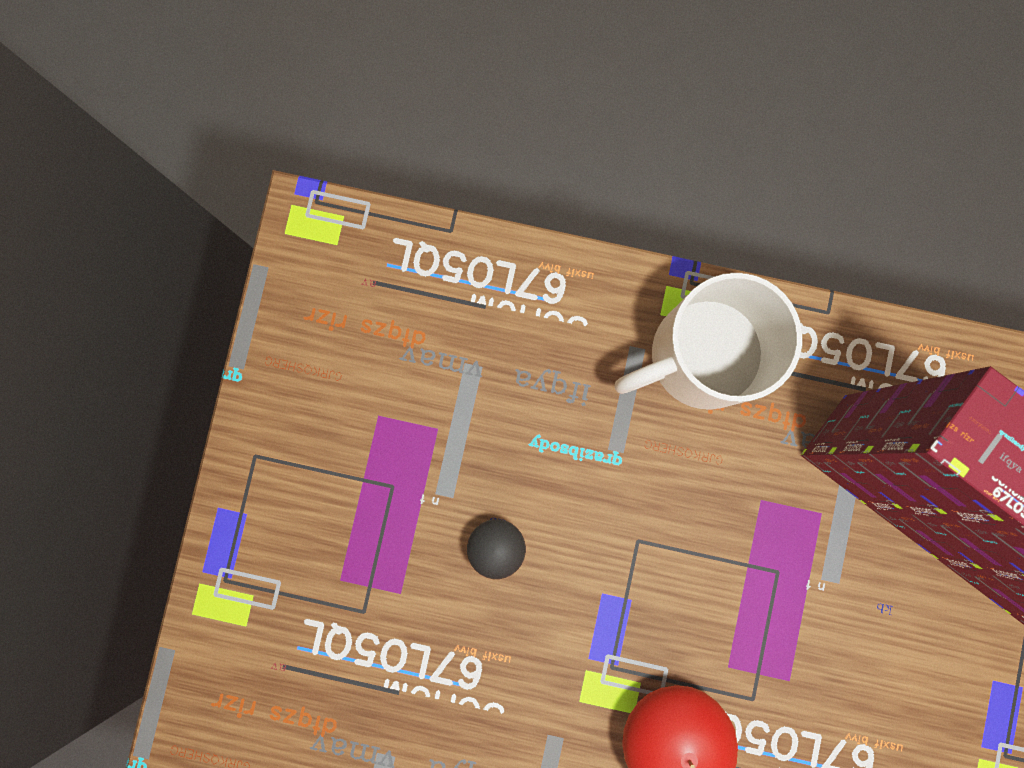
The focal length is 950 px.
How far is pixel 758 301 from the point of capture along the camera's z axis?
616 millimetres

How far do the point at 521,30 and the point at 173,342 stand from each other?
0.796 metres

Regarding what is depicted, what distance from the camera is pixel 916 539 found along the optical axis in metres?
0.642

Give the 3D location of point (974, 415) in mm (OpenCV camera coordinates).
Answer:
(223, 15, 457)

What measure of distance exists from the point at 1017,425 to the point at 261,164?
3.946 ft

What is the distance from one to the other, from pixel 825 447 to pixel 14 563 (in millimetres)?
594

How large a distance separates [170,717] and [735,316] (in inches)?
18.83

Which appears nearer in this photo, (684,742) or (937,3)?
(684,742)

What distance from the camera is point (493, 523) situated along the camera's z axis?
0.628 m

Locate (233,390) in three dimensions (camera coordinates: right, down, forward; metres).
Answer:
(-0.196, 0.005, 0.665)

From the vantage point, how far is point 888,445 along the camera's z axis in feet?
1.679

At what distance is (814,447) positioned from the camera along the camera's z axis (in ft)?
2.101

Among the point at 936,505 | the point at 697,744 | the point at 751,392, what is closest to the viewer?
the point at 936,505

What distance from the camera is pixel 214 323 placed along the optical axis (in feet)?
3.372

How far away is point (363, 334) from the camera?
66.8 centimetres

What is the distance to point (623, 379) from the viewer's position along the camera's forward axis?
599mm

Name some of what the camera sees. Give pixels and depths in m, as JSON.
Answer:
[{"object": "ball", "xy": [496, 549], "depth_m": 0.616}]

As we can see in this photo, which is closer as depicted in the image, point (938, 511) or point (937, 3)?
point (938, 511)
